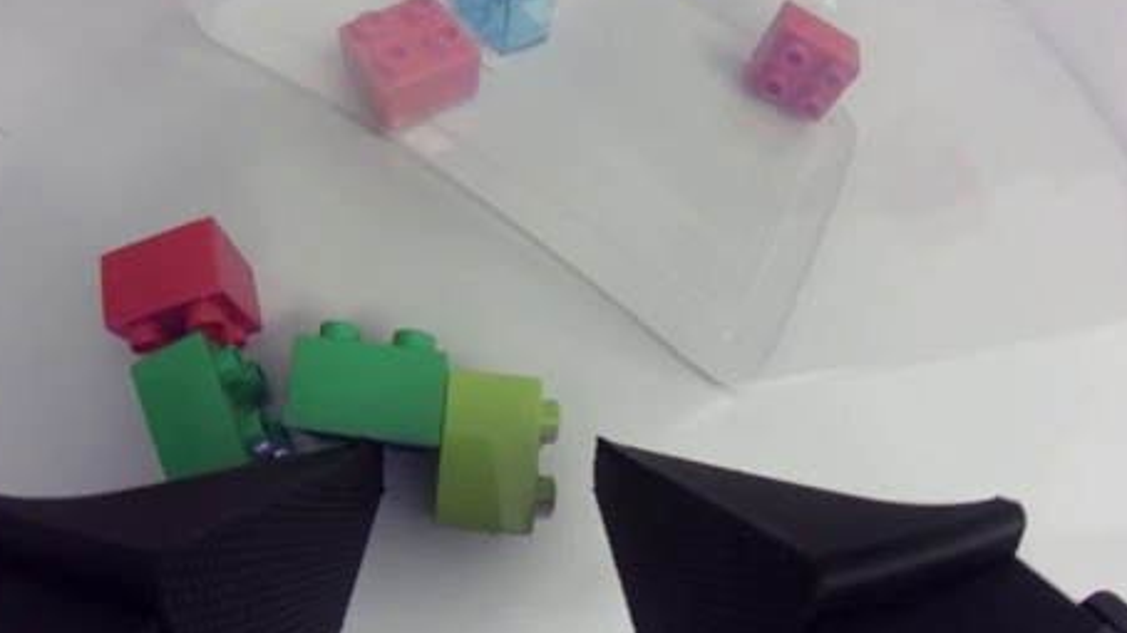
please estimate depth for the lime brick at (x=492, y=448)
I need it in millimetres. 106
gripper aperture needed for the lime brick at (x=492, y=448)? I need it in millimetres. 19
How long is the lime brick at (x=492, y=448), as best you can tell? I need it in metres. 0.031
